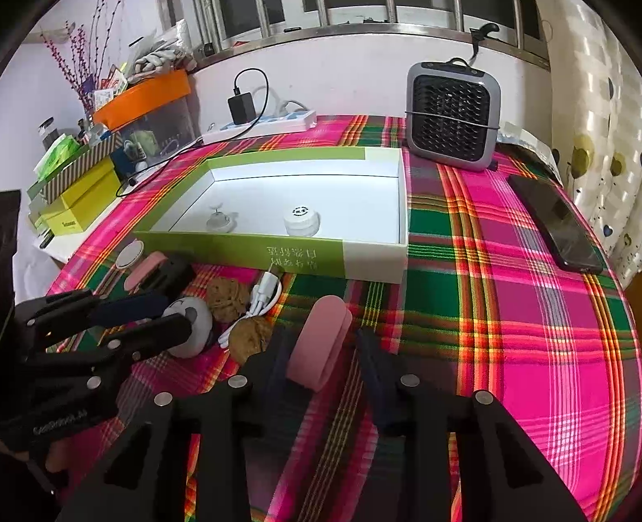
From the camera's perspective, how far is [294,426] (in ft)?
0.352

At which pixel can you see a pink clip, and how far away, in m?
(319,344), 0.116 m

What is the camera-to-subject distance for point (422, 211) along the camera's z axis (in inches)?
8.39

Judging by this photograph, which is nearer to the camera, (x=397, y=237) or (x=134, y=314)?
(x=134, y=314)

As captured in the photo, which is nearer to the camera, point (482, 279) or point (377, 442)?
point (377, 442)

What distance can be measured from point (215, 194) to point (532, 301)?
1.117 feet

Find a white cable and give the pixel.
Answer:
(264, 294)

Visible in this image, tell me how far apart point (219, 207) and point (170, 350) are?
6.80 inches

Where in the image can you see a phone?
(554,224)

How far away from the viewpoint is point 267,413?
0.214 ft

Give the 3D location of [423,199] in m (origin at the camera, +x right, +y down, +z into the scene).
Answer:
(0.100, -0.061, 0.226)

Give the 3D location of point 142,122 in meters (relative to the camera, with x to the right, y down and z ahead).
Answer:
(-0.412, -0.327, 0.407)

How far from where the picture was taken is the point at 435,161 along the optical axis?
0.931ft

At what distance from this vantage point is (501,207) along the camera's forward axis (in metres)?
0.209

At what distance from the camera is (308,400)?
0.117 metres

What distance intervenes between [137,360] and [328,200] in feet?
0.670

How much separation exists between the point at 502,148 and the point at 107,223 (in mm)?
713

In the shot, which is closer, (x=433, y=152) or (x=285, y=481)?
(x=285, y=481)

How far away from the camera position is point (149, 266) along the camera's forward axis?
17.5cm

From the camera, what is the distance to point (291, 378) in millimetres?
110
